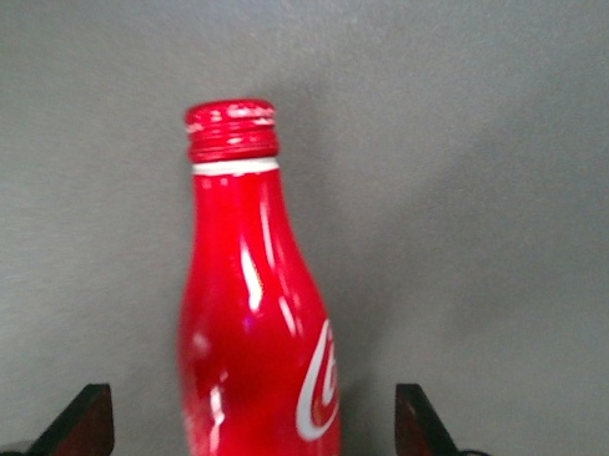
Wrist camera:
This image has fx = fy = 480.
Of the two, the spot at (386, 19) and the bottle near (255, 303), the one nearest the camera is the bottle near (255, 303).
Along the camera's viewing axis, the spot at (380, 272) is 19 cm out.
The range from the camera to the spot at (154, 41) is 17 cm.
